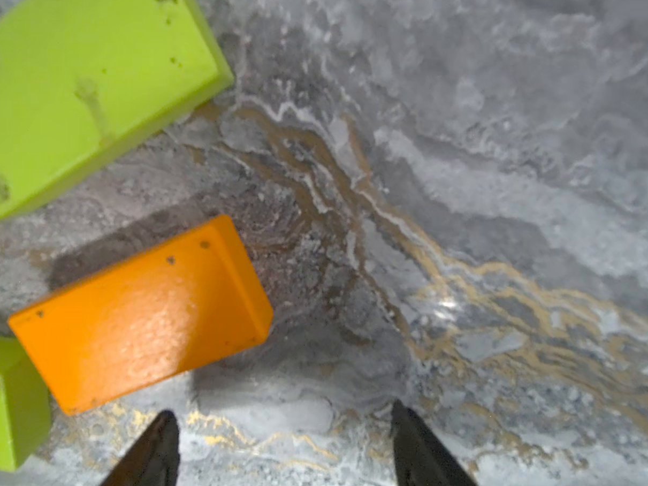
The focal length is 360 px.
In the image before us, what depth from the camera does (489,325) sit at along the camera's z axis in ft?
0.331

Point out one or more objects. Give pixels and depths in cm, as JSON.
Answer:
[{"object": "orange block", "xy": [140, 312], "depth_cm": 7.7}, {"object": "table", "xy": [569, 189], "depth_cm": 9.2}]

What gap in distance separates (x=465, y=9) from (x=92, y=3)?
0.254ft

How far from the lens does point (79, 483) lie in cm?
11.2

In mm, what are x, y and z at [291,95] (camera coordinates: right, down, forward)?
(-8, -33, 83)

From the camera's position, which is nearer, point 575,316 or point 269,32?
point 269,32

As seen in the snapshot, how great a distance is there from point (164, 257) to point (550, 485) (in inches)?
4.92

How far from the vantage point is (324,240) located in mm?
93

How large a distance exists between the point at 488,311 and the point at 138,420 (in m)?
0.105

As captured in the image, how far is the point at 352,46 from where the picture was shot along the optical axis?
8.1 centimetres

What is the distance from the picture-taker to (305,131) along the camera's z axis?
0.086 metres

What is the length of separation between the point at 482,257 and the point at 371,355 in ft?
0.124

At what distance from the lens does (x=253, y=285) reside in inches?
3.31

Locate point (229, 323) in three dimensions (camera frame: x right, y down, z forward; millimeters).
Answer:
(-21, 16, 78)

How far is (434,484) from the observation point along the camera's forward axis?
7.5 centimetres

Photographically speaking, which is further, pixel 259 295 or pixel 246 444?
pixel 246 444

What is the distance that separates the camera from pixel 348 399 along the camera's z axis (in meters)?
0.106
